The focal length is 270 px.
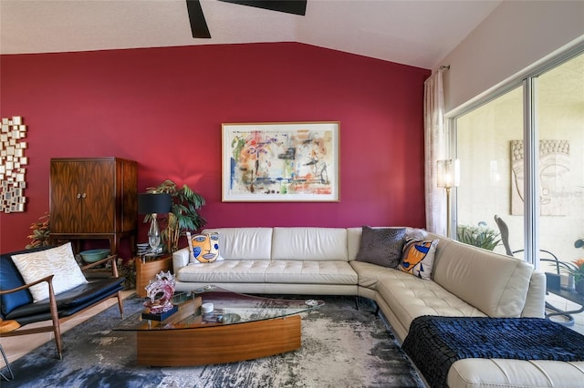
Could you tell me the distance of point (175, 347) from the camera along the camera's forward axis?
6.21 ft

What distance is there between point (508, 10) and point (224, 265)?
3.72 m

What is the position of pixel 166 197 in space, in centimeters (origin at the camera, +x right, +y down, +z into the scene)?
(-158, 4, 342)

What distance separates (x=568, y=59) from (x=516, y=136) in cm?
67

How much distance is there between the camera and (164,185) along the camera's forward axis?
3.70 m

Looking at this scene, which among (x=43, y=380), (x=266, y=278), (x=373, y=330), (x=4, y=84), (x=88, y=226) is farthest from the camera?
(x=4, y=84)

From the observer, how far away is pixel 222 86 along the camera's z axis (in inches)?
156

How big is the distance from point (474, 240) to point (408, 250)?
927mm

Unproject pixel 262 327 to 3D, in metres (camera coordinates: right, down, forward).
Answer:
(-0.22, 0.98, 1.99)

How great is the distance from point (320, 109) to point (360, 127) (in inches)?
24.8

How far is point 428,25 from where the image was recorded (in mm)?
2959

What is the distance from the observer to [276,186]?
3916 millimetres

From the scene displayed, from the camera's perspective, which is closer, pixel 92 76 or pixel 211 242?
pixel 211 242

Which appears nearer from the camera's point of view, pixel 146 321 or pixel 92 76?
pixel 146 321

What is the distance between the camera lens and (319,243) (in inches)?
139

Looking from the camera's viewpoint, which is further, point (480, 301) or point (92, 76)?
point (92, 76)

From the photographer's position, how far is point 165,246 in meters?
3.71

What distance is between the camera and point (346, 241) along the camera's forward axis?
3541 mm

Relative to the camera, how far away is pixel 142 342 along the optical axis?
1919 millimetres

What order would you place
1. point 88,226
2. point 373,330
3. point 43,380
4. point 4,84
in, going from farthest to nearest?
point 4,84
point 88,226
point 373,330
point 43,380

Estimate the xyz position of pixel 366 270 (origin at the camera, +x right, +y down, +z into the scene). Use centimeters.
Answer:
(80, 82, 294)

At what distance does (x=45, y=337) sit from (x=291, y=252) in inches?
98.2

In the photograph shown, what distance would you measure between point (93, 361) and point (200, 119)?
120 inches
